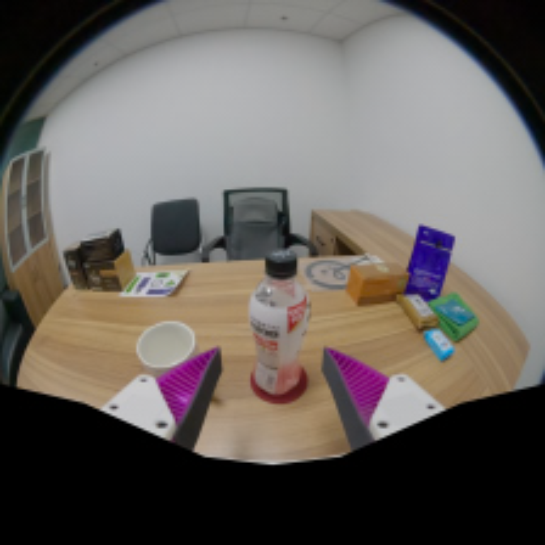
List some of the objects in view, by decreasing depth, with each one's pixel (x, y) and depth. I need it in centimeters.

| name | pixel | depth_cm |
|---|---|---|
| black office chair | [176, 229] | 136.4 |
| black office chair | [256, 222] | 121.7 |
| white booklet | [332, 271] | 62.7 |
| white booklet | [164, 283] | 54.7 |
| black cardboard box | [103, 276] | 46.9 |
| purple pouch | [426, 268] | 46.5 |
| brown wooden box | [371, 283] | 44.8 |
| black cardboard box | [108, 244] | 43.8 |
| blue small packet | [436, 339] | 32.5 |
| white cup | [164, 346] | 28.7 |
| dark red coaster | [300, 388] | 28.5 |
| plastic drink bottle | [278, 307] | 20.1 |

